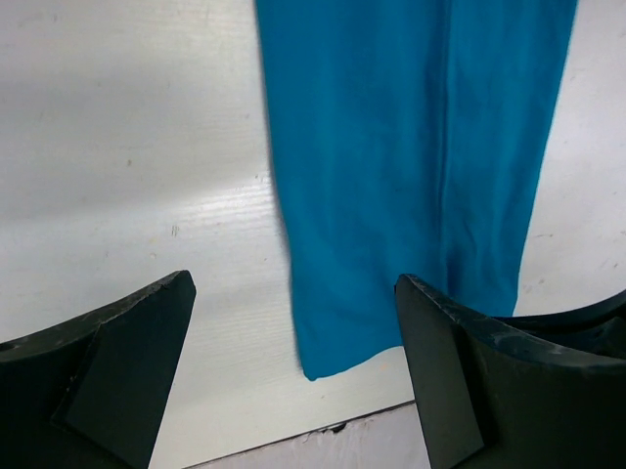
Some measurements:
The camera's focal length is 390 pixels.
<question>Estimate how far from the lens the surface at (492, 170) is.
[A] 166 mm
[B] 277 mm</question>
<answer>B</answer>
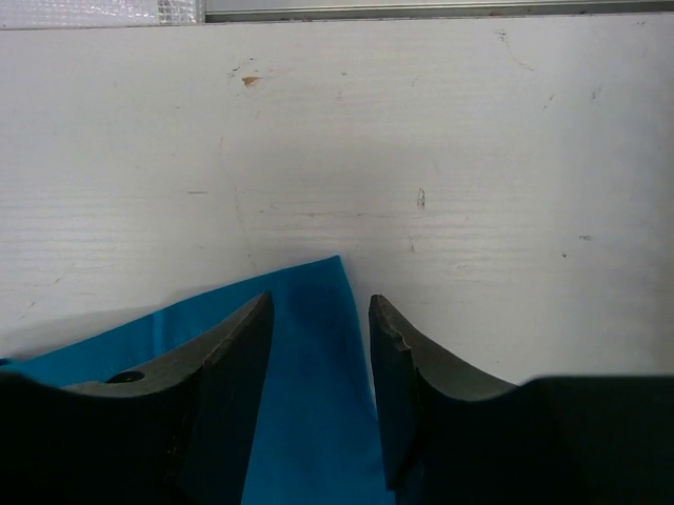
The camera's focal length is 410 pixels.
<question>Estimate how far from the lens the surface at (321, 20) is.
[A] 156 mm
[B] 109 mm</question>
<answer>A</answer>
